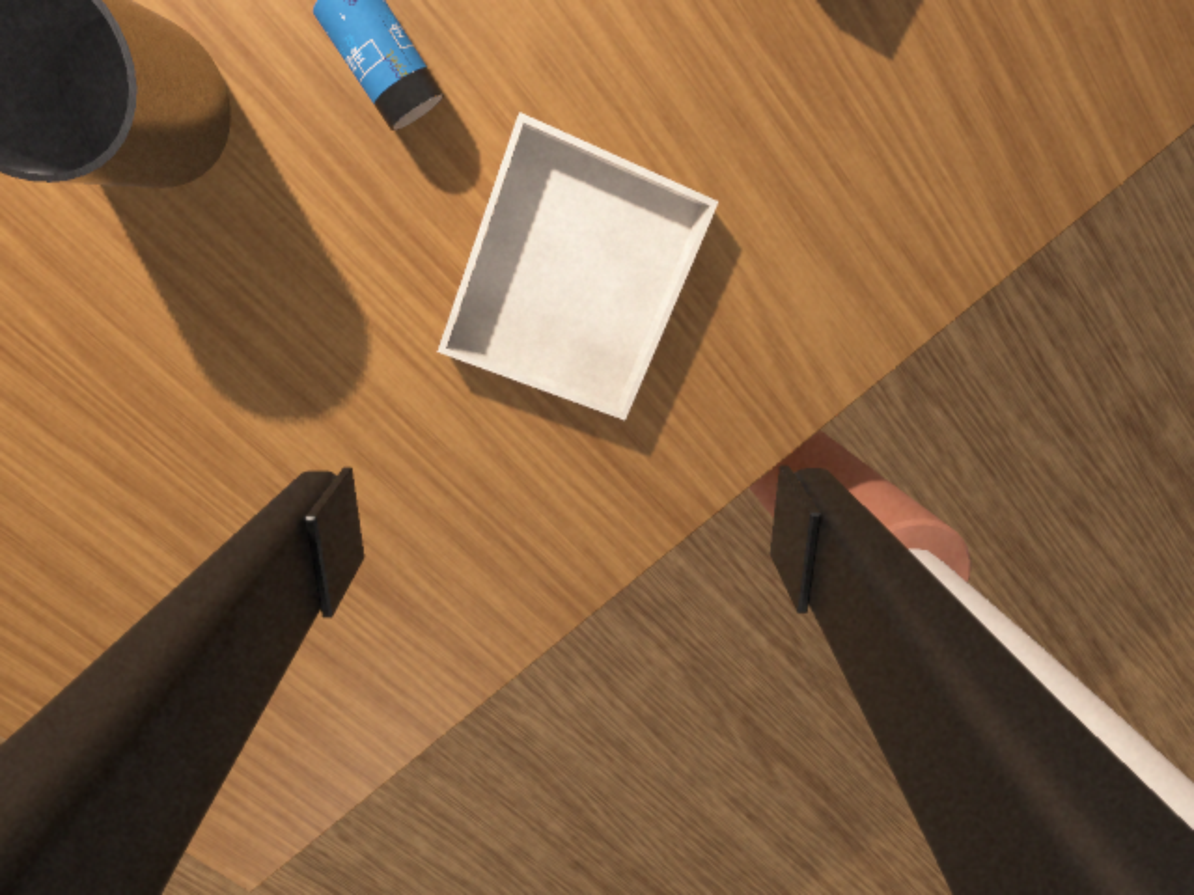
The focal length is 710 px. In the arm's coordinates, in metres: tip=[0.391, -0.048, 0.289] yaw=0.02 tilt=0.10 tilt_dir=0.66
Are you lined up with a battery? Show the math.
Battery: at (381, 58)
Spot straight below the gripper: (533, 290)
Error right in the image ≈ -0.070 m
Error up in the image ≈ 0.112 m
Image right, in the arm's axes = (cos(yaw), sin(yaw)) = (cos(0.02), sin(0.02)) = (1.000, 0.020)
Image up, in the arm's axes = (-sin(yaw), cos(yaw)) = (-0.020, 1.000)
Move = error right × image right + error up × image up = -0.070 × (1.000, 0.020) + 0.112 × (-0.020, 1.000) = (-0.072, 0.111) m
Goal = tip + move = (0.391, -0.048) + (-0.072, 0.111) = (0.319, 0.063) m
Length of the move = √((-0.072)² + 0.111²) = 0.132 m
Lined up (within 0.02 m)? 0.132 ≥ 0.02, so no
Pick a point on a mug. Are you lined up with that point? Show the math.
Mug: at (88, 96)
Spot straight below the gripper: (533, 290)
Error right in the image ≈ -0.221 m
Error up in the image ≈ 0.097 m
Image right, in the arm's axes = (cos(yaw), sin(yaw)) = (cos(0.02), sin(0.02)) = (1.000, 0.020)
Image up, in the arm's axes = (-sin(yaw), cos(yaw)) = (-0.020, 1.000)
Move = error right × image right + error up × image up = -0.221 × (1.000, 0.020) + 0.097 × (-0.020, 1.000) = (-0.223, 0.093) m
Goal = tip + move = (0.391, -0.048) + (-0.223, 0.093) = (0.168, 0.045) m
Length of the move = √((-0.223)² + 0.093²) = 0.242 m
Lined up (within 0.02 m)? 0.242 ≥ 0.02, so no
